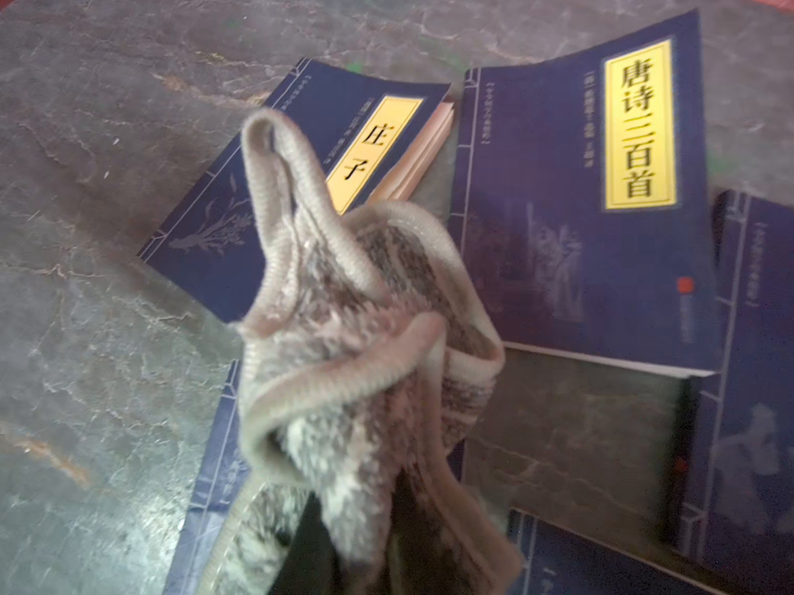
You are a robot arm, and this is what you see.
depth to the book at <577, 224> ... 20.5 centimeters.
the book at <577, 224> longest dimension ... 18.4 centimeters.
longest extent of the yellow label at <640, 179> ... 9.1 centimeters.
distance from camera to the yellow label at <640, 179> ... 19.7 centimeters.
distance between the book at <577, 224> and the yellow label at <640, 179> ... 3.9 centimeters.
